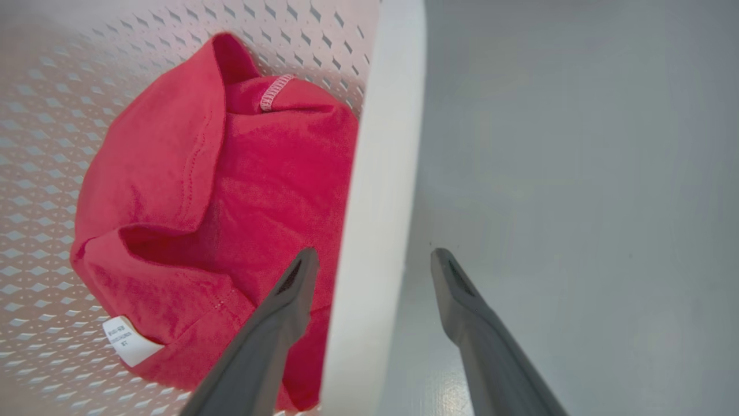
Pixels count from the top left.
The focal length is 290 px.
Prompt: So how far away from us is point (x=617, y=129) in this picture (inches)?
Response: about 8.1 in

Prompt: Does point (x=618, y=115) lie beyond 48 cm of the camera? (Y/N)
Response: N

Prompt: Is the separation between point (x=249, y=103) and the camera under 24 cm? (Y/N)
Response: Y

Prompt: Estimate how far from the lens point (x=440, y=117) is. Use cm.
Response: about 23.4 cm

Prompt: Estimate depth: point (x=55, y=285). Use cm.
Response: about 19.1 cm

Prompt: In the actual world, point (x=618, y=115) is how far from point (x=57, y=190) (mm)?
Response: about 421 mm

